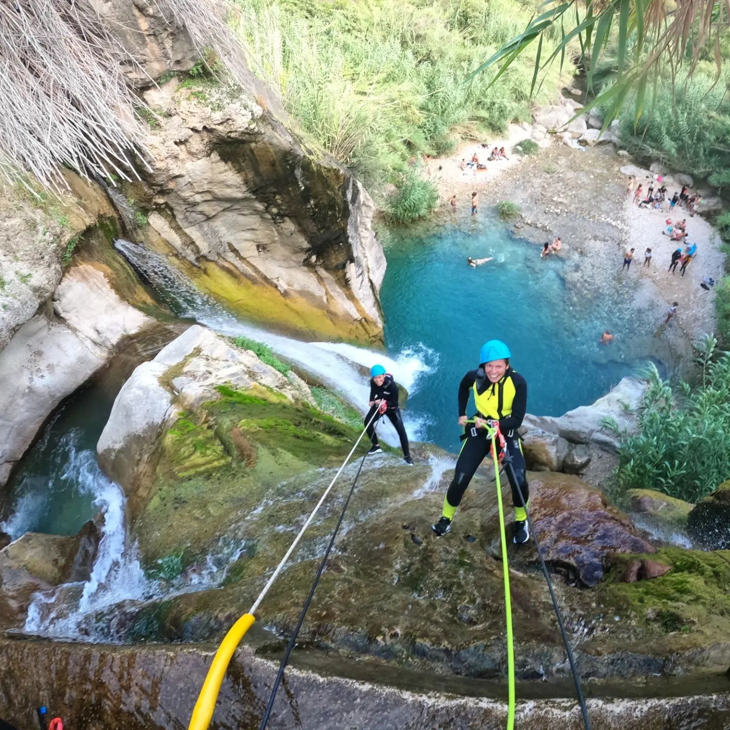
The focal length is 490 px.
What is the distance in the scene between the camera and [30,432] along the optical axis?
6.83m

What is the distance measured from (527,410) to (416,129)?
12906 millimetres

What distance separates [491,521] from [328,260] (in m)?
8.36

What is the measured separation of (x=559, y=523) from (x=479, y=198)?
17750 mm

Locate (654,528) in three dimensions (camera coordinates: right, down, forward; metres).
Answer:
(3.44, 1.94, 5.76)

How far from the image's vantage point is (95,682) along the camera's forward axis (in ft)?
8.43

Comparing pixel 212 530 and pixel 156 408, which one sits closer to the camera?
pixel 212 530

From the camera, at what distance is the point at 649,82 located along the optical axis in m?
2.00

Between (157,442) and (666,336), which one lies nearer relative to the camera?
(157,442)

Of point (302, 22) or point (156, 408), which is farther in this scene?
point (302, 22)

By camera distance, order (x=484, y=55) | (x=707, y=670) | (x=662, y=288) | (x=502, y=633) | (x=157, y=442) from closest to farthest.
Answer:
(x=707, y=670)
(x=502, y=633)
(x=157, y=442)
(x=662, y=288)
(x=484, y=55)

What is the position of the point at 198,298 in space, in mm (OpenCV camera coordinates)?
(-3280, -1307, 9586)

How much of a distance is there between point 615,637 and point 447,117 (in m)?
20.9

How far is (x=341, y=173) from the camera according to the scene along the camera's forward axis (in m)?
10.6

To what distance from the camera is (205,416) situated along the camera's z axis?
5.97m

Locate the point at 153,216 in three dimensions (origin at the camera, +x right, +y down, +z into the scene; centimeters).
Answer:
(-394, -276, 903)

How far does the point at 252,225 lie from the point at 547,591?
29.3ft

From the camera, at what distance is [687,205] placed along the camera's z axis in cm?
1900

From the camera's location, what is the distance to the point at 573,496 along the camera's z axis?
167 inches

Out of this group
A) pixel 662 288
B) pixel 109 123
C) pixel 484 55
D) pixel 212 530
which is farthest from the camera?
pixel 484 55

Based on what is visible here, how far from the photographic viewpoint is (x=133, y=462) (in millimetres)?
5977

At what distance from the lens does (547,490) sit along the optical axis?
14.4 feet

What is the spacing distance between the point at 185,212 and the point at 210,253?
937mm
